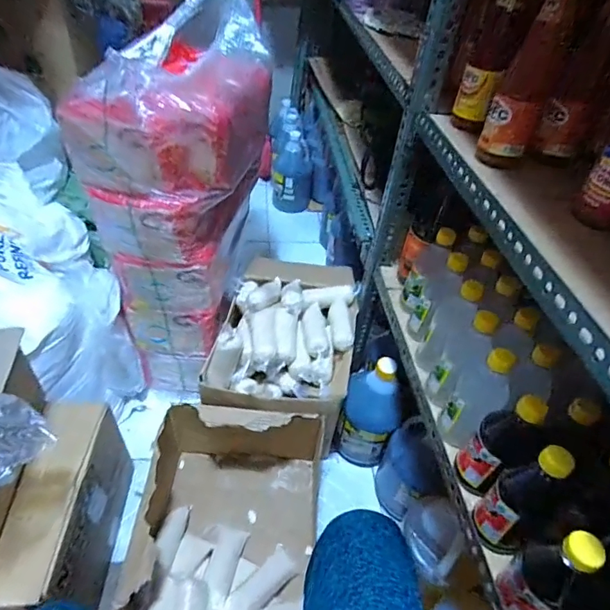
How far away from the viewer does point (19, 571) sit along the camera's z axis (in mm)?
572

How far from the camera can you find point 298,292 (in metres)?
1.014

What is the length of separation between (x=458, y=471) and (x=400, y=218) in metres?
0.450

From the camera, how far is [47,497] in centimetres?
63.1

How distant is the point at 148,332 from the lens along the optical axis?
94.3cm

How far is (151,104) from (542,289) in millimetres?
585

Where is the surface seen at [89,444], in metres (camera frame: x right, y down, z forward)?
(-0.350, 0.227, 0.702)

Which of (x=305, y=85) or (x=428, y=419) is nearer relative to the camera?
(x=428, y=419)

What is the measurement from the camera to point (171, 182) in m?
0.747

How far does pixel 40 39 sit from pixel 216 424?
1.198m

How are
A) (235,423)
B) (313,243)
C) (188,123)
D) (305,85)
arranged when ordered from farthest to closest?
(305,85) → (313,243) → (235,423) → (188,123)

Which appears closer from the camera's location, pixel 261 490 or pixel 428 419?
pixel 428 419

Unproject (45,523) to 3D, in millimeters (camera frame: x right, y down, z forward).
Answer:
(-368, 310, 613)

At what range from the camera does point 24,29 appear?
116.8 centimetres

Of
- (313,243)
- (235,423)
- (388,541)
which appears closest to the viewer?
(388,541)

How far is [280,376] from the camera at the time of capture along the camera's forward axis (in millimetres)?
855

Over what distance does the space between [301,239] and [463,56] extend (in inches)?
39.12

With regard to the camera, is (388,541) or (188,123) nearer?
(388,541)

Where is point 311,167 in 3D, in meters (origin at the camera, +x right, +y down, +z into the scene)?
(0.025, -0.518, 1.623)

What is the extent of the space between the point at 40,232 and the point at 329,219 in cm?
82.3

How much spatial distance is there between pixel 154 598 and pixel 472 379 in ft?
1.958

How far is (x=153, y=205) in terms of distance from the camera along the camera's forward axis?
2.441 feet

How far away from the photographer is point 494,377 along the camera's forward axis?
0.573 metres
